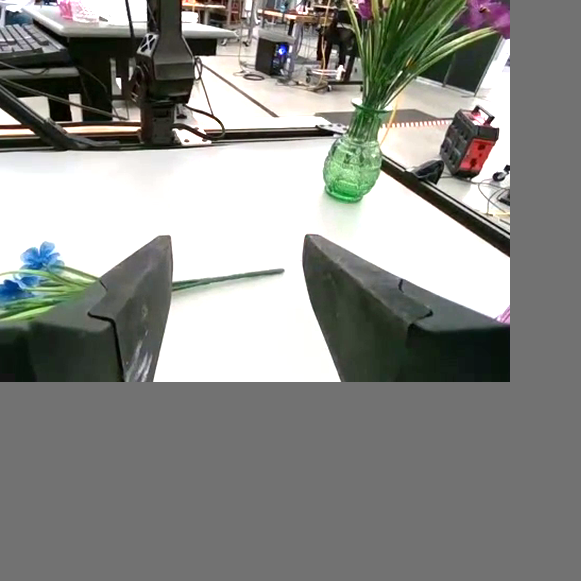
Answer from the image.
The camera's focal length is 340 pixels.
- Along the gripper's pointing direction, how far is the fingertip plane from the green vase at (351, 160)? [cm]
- Estimated 34.6 centimeters.
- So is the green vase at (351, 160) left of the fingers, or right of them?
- Right, no doubt.
